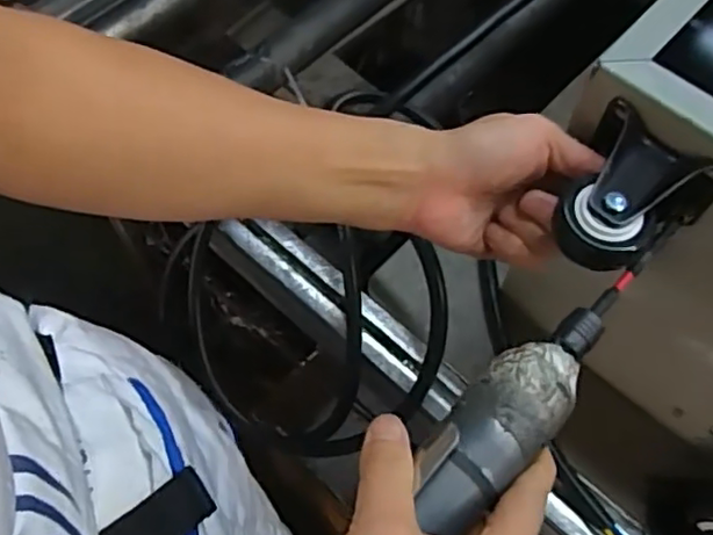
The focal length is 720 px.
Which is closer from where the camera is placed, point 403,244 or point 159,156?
point 159,156

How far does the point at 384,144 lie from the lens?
363 millimetres

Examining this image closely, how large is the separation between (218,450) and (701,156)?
30.9cm

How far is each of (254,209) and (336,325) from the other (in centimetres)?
25.7

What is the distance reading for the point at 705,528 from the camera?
18.40 inches

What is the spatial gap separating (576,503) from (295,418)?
1.593 feet

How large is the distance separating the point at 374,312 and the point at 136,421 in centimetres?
27.8

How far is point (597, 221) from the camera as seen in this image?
34.1 cm

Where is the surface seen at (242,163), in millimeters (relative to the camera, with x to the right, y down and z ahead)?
(-55, -50, 345)

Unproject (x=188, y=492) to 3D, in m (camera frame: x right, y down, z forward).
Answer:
(-0.077, 0.104, 0.335)

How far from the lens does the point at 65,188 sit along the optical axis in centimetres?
33.8

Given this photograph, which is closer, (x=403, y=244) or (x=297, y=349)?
(x=403, y=244)

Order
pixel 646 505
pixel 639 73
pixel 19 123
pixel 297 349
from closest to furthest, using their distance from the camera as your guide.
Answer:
pixel 19 123, pixel 639 73, pixel 646 505, pixel 297 349

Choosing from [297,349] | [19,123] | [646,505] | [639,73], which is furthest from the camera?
[297,349]

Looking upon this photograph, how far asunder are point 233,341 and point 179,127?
2.096 ft

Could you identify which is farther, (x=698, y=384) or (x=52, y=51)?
(x=698, y=384)

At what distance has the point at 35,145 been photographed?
317 mm

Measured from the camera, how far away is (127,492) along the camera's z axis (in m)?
0.323

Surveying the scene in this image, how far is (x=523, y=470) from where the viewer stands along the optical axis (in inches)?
12.35

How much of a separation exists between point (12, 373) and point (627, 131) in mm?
304

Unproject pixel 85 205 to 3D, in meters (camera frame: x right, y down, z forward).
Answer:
(-0.132, -0.030, 0.352)

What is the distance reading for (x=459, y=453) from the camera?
0.303 meters

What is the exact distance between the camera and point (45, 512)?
249 millimetres
